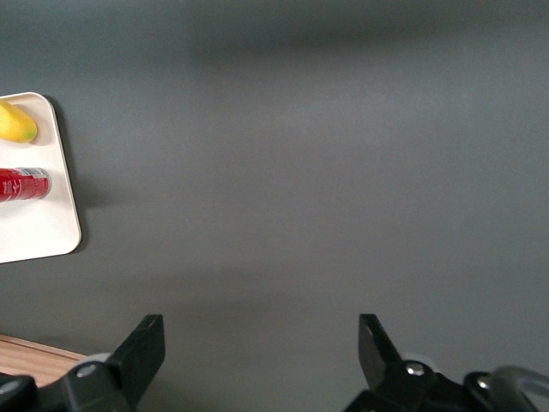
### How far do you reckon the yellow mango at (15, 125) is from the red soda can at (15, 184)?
9.4 centimeters

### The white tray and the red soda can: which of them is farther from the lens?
The white tray

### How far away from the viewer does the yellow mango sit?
50.0 centimeters

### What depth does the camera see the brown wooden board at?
54.3 centimeters

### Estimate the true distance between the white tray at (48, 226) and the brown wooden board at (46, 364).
22.9 centimeters

